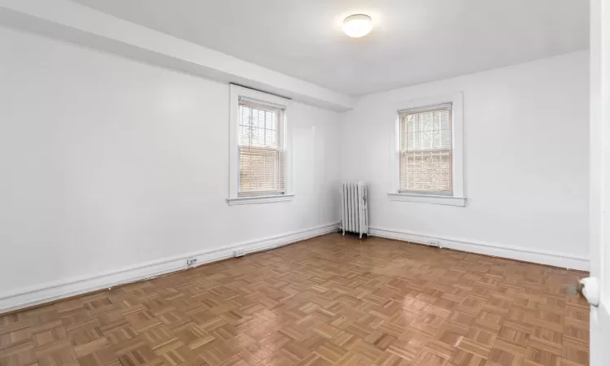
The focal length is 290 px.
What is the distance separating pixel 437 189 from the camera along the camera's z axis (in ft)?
15.4

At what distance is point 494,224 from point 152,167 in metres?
4.53

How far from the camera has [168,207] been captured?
11.3 ft

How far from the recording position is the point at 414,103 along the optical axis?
4859 millimetres

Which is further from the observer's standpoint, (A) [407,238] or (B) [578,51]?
(A) [407,238]

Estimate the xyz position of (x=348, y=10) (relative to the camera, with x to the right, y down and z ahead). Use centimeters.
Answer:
(39, -157, 266)

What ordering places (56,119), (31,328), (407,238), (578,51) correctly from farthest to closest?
(407,238), (578,51), (56,119), (31,328)

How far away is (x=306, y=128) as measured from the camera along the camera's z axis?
524 cm

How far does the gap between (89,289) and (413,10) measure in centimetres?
404

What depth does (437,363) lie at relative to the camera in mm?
1770

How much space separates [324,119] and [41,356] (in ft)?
16.0

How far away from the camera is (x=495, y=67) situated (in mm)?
4070

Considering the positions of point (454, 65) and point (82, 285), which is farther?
point (454, 65)

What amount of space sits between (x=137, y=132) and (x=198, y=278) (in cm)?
174

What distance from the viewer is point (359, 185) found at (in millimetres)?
5270

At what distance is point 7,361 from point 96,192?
1.52 meters

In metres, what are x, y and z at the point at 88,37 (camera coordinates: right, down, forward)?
(-2.01, -1.34, 2.72)

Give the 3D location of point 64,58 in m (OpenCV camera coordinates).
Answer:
(-2.26, -1.16, 2.76)

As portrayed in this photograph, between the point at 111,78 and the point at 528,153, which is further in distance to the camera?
the point at 528,153

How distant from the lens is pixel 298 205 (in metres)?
5.10

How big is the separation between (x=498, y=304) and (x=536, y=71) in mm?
3072

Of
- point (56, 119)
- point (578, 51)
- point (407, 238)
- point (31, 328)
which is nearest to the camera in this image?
point (31, 328)

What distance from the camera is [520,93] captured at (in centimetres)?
390
